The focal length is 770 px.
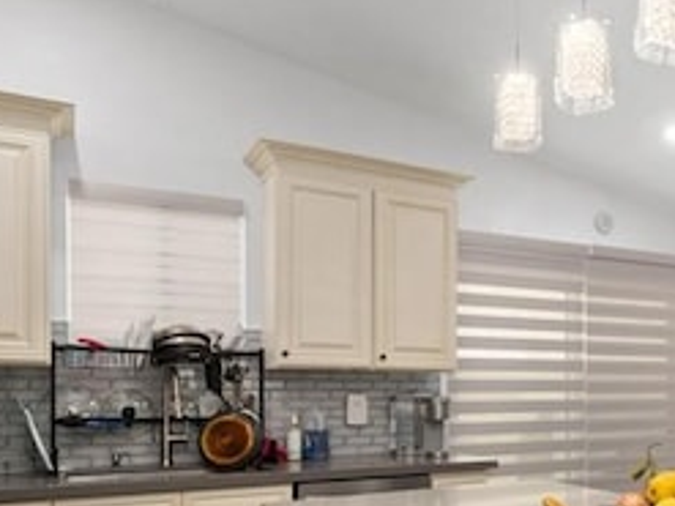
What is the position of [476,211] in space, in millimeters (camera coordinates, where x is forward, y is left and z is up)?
(4457, -814, 232)

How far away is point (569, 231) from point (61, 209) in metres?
2.65

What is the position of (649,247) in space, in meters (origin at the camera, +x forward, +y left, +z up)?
(4.78, -2.03, 0.06)

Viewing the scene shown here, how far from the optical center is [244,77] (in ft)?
13.7

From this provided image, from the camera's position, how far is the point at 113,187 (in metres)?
3.92

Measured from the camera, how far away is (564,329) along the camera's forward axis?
453 cm

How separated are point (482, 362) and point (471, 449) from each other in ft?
1.66

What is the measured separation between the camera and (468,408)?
428cm

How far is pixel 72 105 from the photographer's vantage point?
142 inches

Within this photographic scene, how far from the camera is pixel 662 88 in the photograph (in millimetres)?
3546

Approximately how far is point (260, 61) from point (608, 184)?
83.5 inches

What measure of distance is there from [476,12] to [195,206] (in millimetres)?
1607

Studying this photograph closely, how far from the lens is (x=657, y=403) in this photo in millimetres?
4655

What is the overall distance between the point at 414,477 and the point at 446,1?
2041mm

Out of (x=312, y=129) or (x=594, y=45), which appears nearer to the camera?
(x=594, y=45)

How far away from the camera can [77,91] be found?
155 inches

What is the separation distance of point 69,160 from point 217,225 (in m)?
0.64

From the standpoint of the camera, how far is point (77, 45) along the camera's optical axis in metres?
3.98

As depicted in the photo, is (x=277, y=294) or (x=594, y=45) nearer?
(x=594, y=45)

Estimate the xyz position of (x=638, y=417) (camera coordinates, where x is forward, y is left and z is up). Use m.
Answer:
(4.59, -1.92, -1.04)
